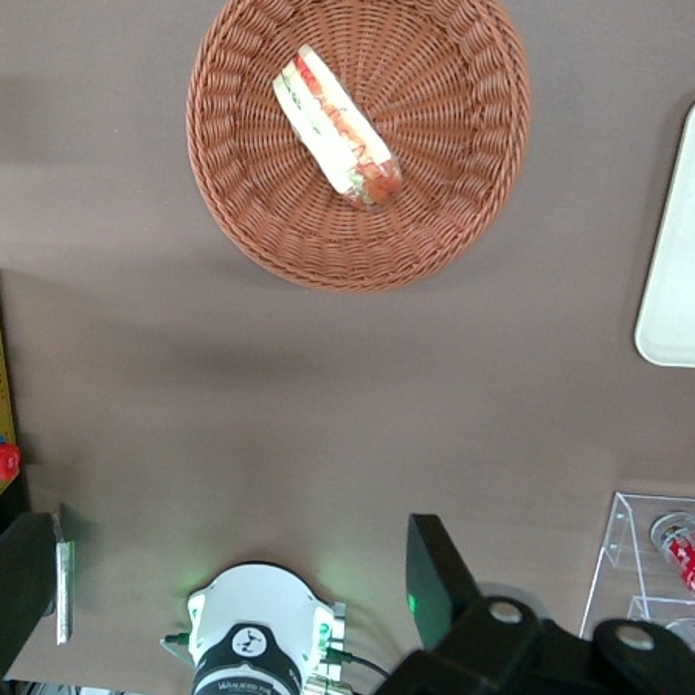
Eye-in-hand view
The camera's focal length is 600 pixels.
Q: Distance from the jaw tips to the sandwich along the approach axis? Use a full sentence.
A: Along the gripper's pointing direction, the sandwich lies ahead of the fingertips by 0.342 m.
Q: Which way should you move, and how far in each direction, so you point directly at the sandwich? Use a full sentence.
A: To point right at the sandwich, I need to shift 0.057 m right and 0.162 m up.
